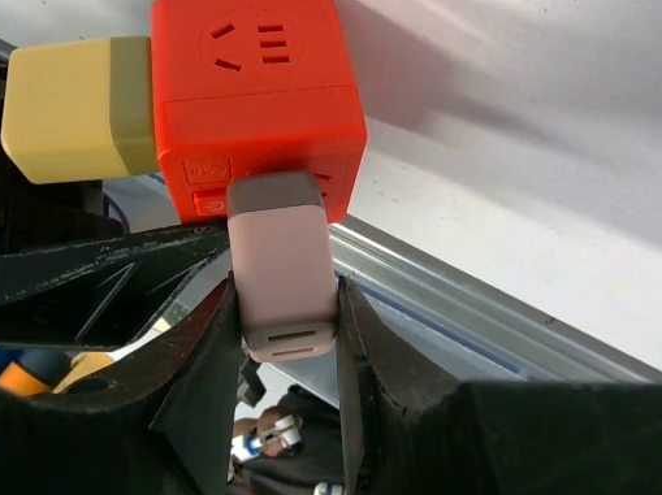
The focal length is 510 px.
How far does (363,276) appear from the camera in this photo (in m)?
0.334

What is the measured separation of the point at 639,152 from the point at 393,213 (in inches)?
4.73

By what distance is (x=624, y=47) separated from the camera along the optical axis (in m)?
0.130

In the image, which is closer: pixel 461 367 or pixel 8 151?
pixel 8 151

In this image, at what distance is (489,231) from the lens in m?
0.225

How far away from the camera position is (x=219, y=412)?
9.5 cm

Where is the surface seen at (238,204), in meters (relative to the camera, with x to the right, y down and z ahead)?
(-0.025, -0.012, 0.137)

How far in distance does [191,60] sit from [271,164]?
0.125ft

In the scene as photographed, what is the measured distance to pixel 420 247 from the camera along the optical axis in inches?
10.58

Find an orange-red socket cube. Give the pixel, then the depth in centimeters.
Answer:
(259, 72), 14.3 centimeters

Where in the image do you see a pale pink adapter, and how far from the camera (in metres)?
(282,273), 0.132 metres

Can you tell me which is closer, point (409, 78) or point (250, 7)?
point (250, 7)

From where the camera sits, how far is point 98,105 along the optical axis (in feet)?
0.479

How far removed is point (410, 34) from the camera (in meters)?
0.162

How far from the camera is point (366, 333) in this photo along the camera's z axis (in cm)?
10.1

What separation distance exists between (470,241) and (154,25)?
162 millimetres

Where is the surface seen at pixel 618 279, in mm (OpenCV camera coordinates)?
(113, 13, 206)

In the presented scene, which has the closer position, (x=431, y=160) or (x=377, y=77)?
(x=377, y=77)

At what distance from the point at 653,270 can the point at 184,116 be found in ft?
0.567
